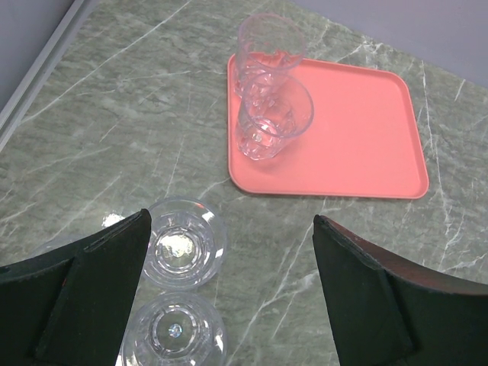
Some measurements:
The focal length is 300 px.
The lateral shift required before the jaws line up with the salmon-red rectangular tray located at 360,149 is 18 centimeters right.
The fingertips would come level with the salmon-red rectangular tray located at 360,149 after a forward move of 25 centimeters.
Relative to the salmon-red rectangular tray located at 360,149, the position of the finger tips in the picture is lower.
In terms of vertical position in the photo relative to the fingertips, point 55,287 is further down.
